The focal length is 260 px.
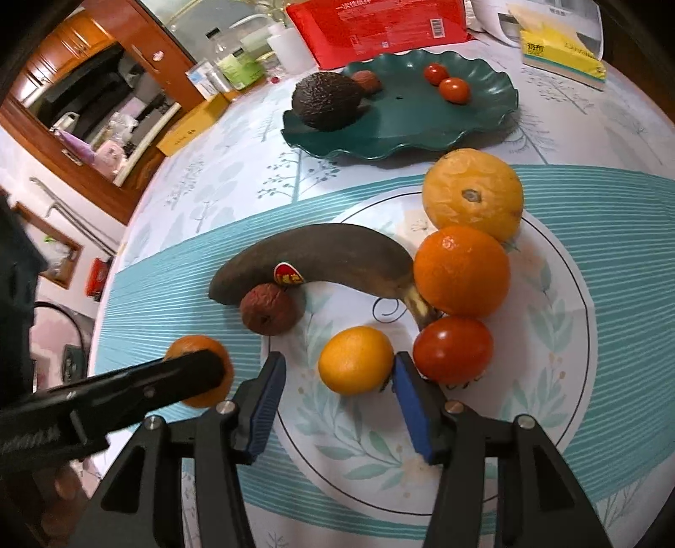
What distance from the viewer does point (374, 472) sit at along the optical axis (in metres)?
0.11

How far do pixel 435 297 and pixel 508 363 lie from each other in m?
0.05

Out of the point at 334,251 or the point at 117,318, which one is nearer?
the point at 334,251

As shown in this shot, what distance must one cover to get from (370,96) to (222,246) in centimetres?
22.2

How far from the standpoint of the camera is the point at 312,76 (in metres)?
0.18

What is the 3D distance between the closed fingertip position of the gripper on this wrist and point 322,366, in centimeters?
1.9

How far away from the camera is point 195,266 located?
0.23m

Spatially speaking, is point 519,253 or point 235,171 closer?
point 519,253

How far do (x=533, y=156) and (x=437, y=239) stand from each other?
14.0 centimetres

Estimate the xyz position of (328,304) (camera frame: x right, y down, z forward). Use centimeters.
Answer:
(-0.6, 0.8, 15.4)

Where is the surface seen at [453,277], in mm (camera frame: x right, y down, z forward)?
(45, -5, 95)

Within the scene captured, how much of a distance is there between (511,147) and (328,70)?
0.36 meters

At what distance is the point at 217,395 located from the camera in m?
0.11

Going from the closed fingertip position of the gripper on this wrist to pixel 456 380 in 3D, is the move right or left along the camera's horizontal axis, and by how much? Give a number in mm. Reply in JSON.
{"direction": "right", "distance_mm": 47}

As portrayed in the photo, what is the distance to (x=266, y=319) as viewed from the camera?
140 mm

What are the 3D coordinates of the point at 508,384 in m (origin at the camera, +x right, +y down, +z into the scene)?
(0.083, 0.046, 0.100)

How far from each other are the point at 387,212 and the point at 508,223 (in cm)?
8.3

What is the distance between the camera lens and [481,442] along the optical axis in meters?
0.06

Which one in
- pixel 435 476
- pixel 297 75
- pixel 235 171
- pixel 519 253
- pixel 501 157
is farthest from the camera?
pixel 297 75

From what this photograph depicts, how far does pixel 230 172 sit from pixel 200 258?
12.2 cm

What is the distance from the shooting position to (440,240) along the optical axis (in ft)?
0.33

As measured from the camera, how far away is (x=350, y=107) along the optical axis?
0.635 ft

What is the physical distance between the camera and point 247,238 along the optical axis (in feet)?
0.68

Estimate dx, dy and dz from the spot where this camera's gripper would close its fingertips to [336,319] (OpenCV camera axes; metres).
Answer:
(-0.002, -0.020, 0.019)

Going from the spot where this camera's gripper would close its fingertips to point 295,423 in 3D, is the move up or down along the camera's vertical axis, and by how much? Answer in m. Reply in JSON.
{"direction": "down", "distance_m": 0.040}

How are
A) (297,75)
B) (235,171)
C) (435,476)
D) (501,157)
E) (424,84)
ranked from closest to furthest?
(435,476), (501,157), (424,84), (235,171), (297,75)

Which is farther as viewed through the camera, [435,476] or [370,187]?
[370,187]
